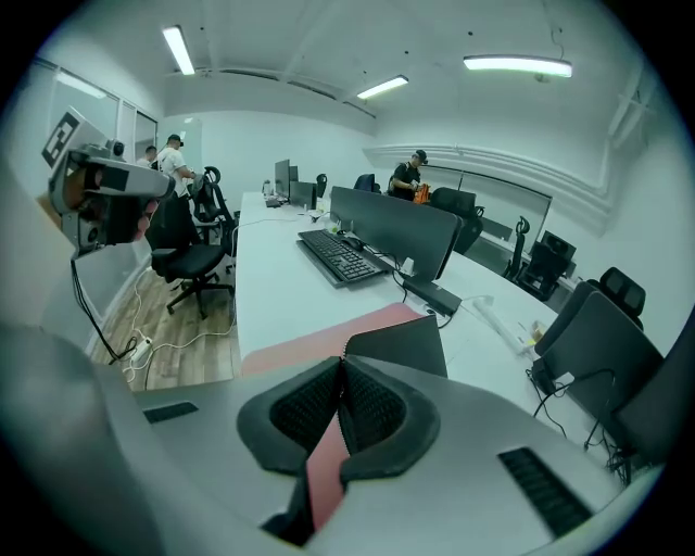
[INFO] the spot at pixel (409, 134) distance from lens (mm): 2992
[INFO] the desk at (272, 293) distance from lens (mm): 411
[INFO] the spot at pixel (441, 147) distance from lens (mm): 2309
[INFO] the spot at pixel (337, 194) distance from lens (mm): 943
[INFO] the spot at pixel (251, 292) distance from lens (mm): 401
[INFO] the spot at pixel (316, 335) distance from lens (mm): 325
